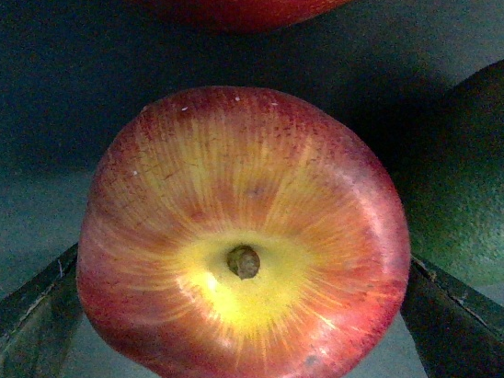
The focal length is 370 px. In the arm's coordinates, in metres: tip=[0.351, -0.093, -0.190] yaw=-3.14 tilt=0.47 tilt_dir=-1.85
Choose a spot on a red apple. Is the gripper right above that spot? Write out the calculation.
Red apple: at (242, 244)
Spot straight below the gripper: (238, 257)
Gap right in the picture ≈ -0.006 m
Gap up in the picture ≈ 0.012 m
Picture right, in the arm's axes = (cos(yaw), sin(yaw)) = (cos(-3.14), sin(-3.14)) = (-1.000, -0.002)
Picture up, in the arm's axes = (-sin(yaw), cos(yaw)) = (0.002, -1.000)
Move = gap right × picture right + gap up × picture up = -0.006 × (-1.000, -0.002) + 0.012 × (0.002, -1.000) = (0.006, -0.012) m
Goal = tip + move = (0.351, -0.093) + (0.006, -0.012) = (0.357, -0.105) m
Length of the move = √(0.006² + (-0.012)²) = 0.013 m
Lined up (within 0.02 m)? 0.013 < 0.02, so yes
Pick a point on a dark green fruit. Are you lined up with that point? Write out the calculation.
Dark green fruit: at (468, 189)
Spot straight below the gripper: (238, 257)
Gap right in the picture ≈ 0.047 m
Gap up in the picture ≈ 0.022 m
Picture right, in the arm's axes = (cos(yaw), sin(yaw)) = (cos(-3.14), sin(-3.14)) = (-1.000, -0.002)
Picture up, in the arm's axes = (-sin(yaw), cos(yaw)) = (0.002, -1.000)
Move = gap right × picture right + gap up × picture up = 0.047 × (-1.000, -0.002) + 0.022 × (0.002, -1.000) = (-0.047, -0.022) m
Goal = tip + move = (0.351, -0.093) + (-0.047, -0.022) = (0.304, -0.115) m
Length of the move = √((-0.047)² + (-0.022)²) = 0.052 m
Lined up (within 0.02 m)? 0.052 ≥ 0.02, so no
